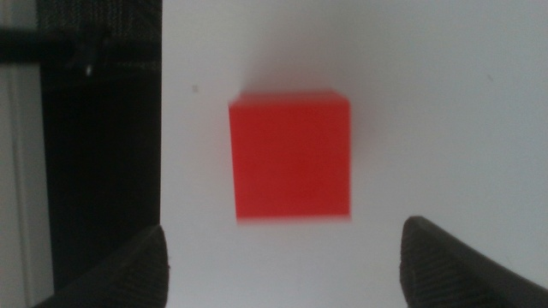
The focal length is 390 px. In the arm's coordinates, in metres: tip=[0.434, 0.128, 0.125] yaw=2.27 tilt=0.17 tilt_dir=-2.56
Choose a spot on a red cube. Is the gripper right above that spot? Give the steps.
Red cube: at (291, 157)
Where the gripper would land: (281, 206)
Error right in the picture ~ 0.005 m
Error up in the picture ~ 0.021 m
Picture right, in the arm's axes = (cos(yaw), sin(yaw)) = (cos(2.27), sin(2.27)) = (-0.644, 0.765)
Picture up, in the arm's axes = (-sin(yaw), cos(yaw)) = (-0.765, -0.644)
Move = error right * picture right + error up * picture up = 0.005 * (-0.644, 0.765) + 0.021 * (-0.765, -0.644) = (-0.019, -0.010) m
Goal = tip + move = (0.434, 0.128) + (-0.019, -0.010) = (0.415, 0.118) m
Length of the move = sqrt((-0.019)**2 + (-0.010)**2) = 0.021 m
Lined up (within 0.02 m)? 0.021 >= 0.02, so no
